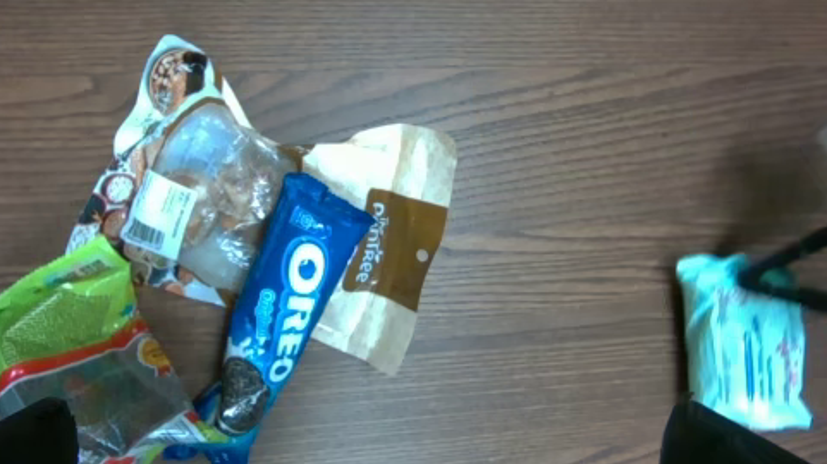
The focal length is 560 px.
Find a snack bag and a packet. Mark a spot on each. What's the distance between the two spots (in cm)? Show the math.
Snack bag: pixel (743, 327), depth ≈ 38.9 cm
Packet: pixel (387, 170), depth ≈ 34.2 cm
Gap across the image ≈ 27.3 cm
Depth gap = 38.9 - 34.2 = 4.7 cm
Straight-line distance = √(gap across the image² + depth gap²) = √(27.3² + 4.7²) = 27.7 cm
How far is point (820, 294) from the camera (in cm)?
35.2
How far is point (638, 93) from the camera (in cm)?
42.9
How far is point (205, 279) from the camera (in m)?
0.35
